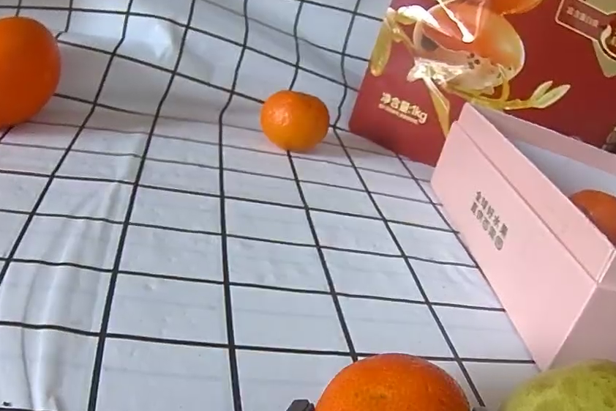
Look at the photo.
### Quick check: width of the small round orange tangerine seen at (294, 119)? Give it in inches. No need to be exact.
2 in

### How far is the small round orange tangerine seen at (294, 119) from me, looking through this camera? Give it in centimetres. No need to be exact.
34 cm

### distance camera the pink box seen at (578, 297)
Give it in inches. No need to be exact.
9 in

